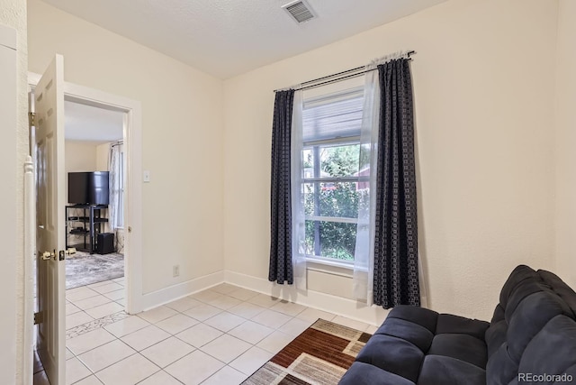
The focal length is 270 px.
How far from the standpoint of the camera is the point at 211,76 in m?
3.51

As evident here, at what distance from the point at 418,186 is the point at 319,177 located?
3.34 feet

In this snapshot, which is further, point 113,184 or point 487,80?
point 113,184

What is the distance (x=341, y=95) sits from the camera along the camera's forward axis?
2699 millimetres

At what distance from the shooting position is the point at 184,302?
3.03m

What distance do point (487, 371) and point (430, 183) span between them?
1.43 metres

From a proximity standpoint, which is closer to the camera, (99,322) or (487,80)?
(487,80)

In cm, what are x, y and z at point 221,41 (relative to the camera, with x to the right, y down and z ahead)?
(-66, -150, 271)

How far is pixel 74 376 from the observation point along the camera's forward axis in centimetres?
182

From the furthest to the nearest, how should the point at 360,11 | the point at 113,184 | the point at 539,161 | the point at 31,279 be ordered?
the point at 113,184 > the point at 360,11 > the point at 539,161 > the point at 31,279

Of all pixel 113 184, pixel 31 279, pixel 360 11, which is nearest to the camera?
pixel 31 279

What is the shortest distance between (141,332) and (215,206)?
1628mm

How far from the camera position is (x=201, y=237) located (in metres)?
3.41

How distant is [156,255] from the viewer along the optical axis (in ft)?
9.62

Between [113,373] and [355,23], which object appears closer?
[113,373]

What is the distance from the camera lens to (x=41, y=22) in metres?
2.12

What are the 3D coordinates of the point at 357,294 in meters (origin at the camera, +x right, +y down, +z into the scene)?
(0.64, 0.94, 2.50)

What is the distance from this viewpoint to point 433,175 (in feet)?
7.33

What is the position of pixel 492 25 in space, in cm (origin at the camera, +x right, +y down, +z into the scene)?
(149, -122, 199)

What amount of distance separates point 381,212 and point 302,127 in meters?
1.22

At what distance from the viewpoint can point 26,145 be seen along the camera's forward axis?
1.17 m

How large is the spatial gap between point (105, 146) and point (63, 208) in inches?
254

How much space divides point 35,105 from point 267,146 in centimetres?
203
